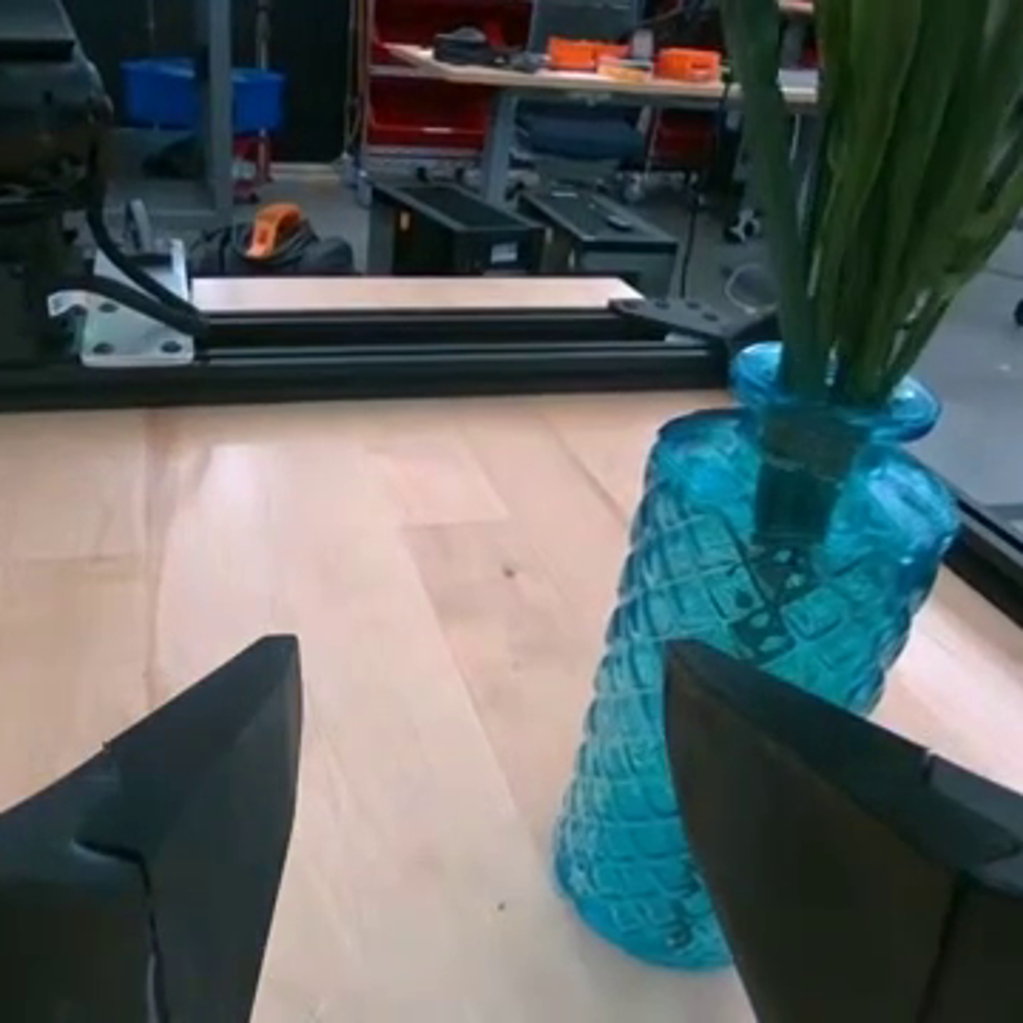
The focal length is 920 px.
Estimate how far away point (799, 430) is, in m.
0.143
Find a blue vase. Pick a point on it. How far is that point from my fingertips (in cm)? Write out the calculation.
Where the fingertips would meet: pixel (486, 671), depth ≈ 10.9 cm
Blue vase: pixel (794, 524), depth ≈ 14.5 cm
Ahead = object depth - fingertip depth = 14.5 - 10.9 = 3.6 cm
Right of the fingertips ≈ 5.2 cm
Down from the fingertips ≈ -1.7 cm
Distance = √(ahead² + right² + down²) = √(3.6² + 5.2² + (-1.7)²) = 6.5 cm
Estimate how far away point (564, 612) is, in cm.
31.3
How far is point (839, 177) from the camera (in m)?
0.130
